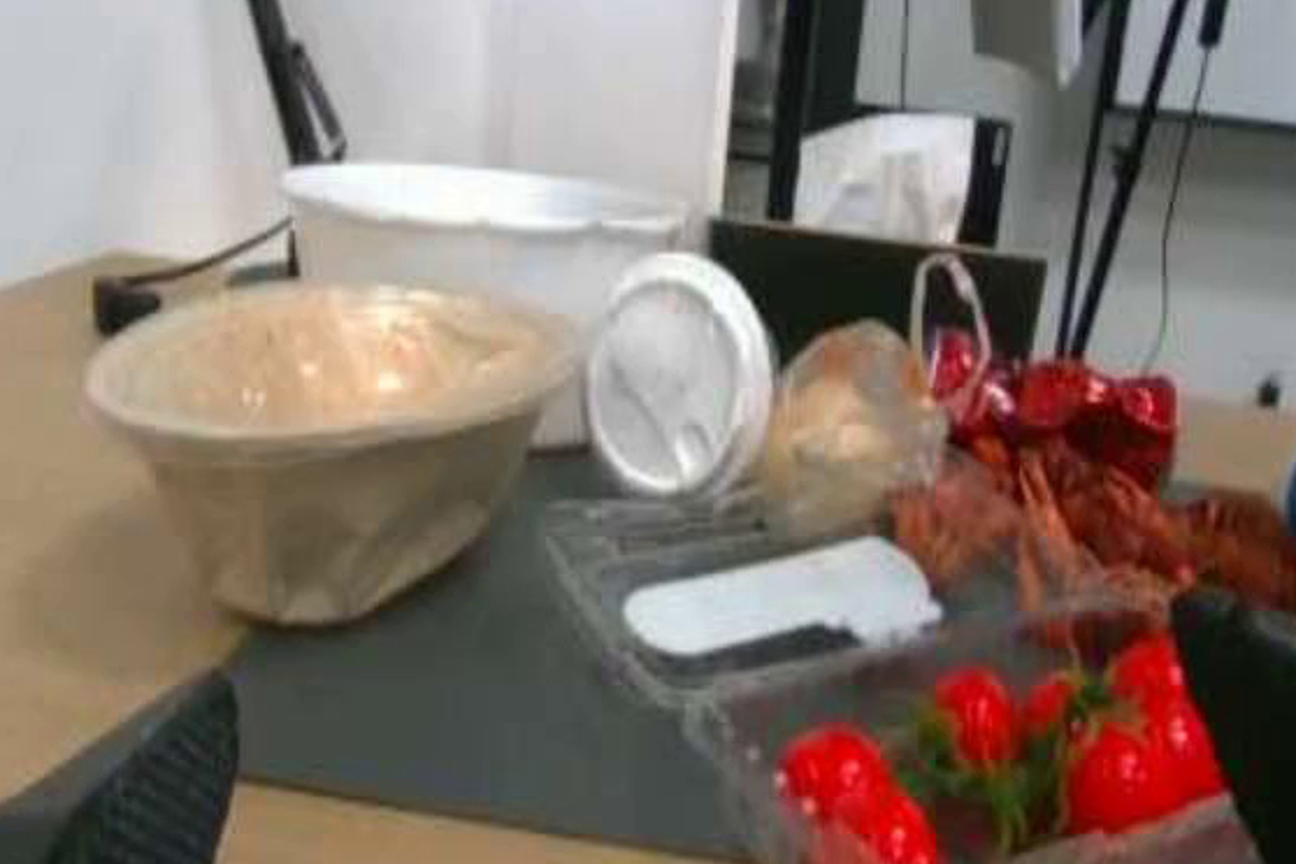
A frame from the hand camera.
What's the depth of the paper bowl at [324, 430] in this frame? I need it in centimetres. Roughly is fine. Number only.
32
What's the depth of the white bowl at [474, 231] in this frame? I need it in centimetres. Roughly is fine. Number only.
50
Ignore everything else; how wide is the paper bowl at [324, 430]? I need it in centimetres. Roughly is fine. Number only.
12
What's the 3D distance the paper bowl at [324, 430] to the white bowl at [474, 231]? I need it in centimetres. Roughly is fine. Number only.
20
